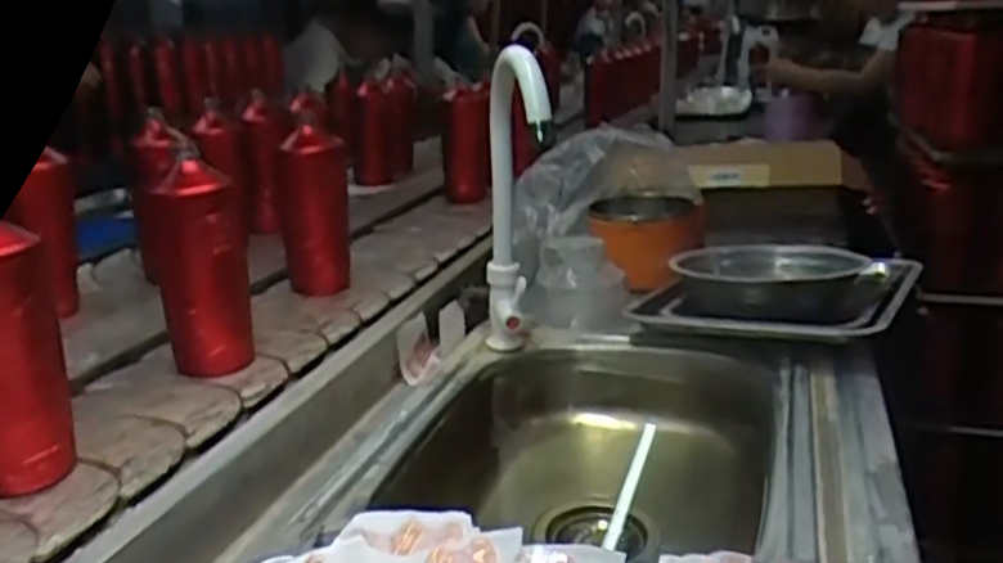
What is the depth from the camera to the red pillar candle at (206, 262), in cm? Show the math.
Edge pixels: (161, 118), (200, 377)
Real size parallel to the image plane ≈ 24.6 cm
Size in the image = sqrt((200 - 161)^2 + (377 - 118)^2) = 262 px
Focal length ≈ 900 px
Distance = focal length * real size / size in the image = 900 * 24.6 / 262 = 84.5 cm
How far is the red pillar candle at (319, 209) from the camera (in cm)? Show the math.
Edge pixels: (310, 123), (316, 296)
Real size parallel to the image plane ≈ 20.9 cm
Size in the image = sqrt((316 - 310)^2 + (296 - 123)^2) = 173 px
Distance = focal length * real size / size in the image = 900 * 20.9 / 173 = 108.7 cm
